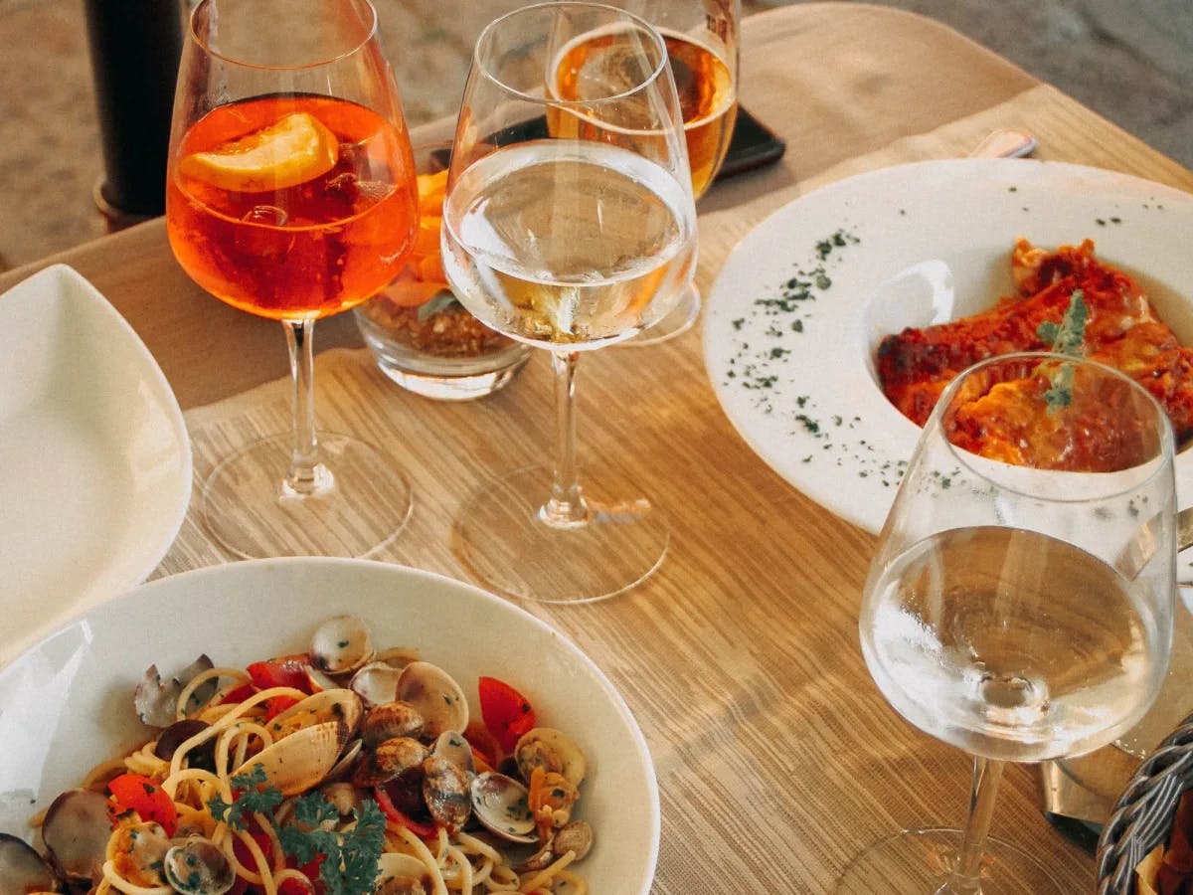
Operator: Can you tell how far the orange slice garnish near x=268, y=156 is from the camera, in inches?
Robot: About 29.7 in
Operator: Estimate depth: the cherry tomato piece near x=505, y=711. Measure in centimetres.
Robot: About 71.3 cm
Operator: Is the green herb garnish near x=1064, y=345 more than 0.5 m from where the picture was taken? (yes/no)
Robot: Yes
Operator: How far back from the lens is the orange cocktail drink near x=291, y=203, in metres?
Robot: About 0.758 m
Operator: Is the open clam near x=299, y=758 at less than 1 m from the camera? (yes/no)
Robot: Yes
